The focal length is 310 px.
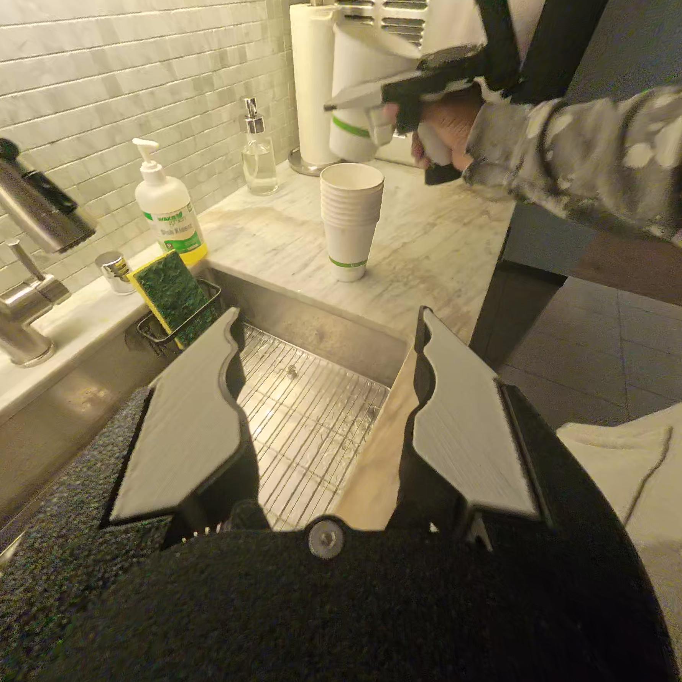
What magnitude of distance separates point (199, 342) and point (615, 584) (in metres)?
0.12

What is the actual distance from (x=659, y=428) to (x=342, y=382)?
1.441 feet

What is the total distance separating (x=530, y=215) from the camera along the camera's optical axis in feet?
5.44

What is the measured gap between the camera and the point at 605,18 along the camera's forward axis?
3.728 feet

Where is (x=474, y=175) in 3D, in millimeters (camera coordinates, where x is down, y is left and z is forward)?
(-187, -151, 353)

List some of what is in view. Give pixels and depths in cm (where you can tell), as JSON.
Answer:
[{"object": "marble counter", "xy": [426, 252], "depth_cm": 60.9}, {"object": "soap pump bottle", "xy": [167, 208], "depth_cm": 49.2}, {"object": "glass dispenser", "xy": [258, 161]}, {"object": "faucet", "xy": [28, 196], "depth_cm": 21.2}, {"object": "steel sink", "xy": [343, 341], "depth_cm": 56.8}, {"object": "paper towel roll", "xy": [311, 86], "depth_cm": 70.0}]

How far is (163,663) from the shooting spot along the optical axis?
3.9 centimetres

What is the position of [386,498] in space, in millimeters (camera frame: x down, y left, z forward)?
(166, -47, 324)

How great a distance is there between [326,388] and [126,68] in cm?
60.8

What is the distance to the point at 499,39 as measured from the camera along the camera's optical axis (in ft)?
0.94

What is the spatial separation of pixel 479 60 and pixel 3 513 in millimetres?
810

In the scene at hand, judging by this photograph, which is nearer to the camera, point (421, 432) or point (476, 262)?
point (421, 432)

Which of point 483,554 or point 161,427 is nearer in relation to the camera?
point 483,554

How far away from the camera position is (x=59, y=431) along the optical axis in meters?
0.46

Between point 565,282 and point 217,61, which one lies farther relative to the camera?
point 565,282

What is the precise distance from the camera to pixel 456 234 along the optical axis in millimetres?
649

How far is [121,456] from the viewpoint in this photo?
2.71 inches

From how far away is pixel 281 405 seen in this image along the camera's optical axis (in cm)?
58.2
